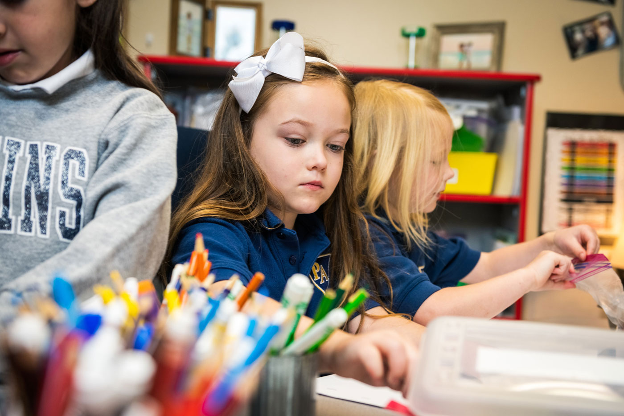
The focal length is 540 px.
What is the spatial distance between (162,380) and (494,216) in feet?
7.49

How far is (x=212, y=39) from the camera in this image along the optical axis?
2.26 metres

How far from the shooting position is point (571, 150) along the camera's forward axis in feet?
7.63

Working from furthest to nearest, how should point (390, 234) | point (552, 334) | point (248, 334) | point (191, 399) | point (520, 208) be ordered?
point (520, 208), point (390, 234), point (552, 334), point (248, 334), point (191, 399)

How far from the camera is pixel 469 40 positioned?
2264mm

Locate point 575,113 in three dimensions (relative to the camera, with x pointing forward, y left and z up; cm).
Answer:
(233, -114, 41)

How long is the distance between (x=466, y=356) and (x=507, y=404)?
0.06 metres

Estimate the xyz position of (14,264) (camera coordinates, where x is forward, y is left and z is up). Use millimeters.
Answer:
(644, 355, -68)

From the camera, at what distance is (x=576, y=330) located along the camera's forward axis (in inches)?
17.2

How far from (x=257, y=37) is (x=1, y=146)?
1.73 metres

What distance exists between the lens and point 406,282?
949 millimetres

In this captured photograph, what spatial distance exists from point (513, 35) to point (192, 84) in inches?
55.2

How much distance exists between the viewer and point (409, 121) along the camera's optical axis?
1151 millimetres

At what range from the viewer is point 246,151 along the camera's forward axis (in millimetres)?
868

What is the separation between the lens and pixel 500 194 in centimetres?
209

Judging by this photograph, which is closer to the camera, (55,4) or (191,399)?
(191,399)

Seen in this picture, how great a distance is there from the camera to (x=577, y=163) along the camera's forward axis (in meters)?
2.33

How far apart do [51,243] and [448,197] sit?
1.66 metres

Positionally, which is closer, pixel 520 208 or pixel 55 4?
pixel 55 4

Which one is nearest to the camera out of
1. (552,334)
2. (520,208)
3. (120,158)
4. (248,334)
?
(248,334)

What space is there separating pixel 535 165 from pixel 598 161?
0.85 ft

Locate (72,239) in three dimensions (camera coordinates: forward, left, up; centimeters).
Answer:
(66, 29, -4)

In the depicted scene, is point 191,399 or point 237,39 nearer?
point 191,399
